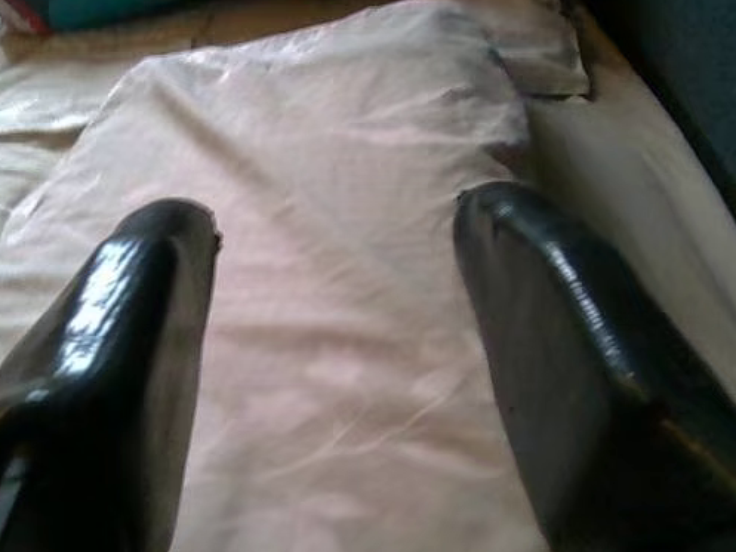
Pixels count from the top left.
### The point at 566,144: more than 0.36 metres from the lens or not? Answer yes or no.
yes

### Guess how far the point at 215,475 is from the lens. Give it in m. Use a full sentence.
From the lens, the point at 215,475 is about 0.228 metres away.

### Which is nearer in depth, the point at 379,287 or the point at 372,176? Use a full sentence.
In this photo, of the point at 379,287 and the point at 372,176, the one closer to the camera is the point at 379,287.

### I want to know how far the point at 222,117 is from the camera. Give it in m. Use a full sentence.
The range from the camera to the point at 222,117 is 0.447 metres.

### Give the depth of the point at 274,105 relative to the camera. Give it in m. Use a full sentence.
In camera coordinates, the point at 274,105 has a depth of 0.449 metres.

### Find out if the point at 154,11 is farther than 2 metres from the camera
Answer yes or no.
no

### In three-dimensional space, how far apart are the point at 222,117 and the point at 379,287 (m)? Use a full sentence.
The distance of the point at 222,117 from the point at 379,287 is about 0.234 metres.

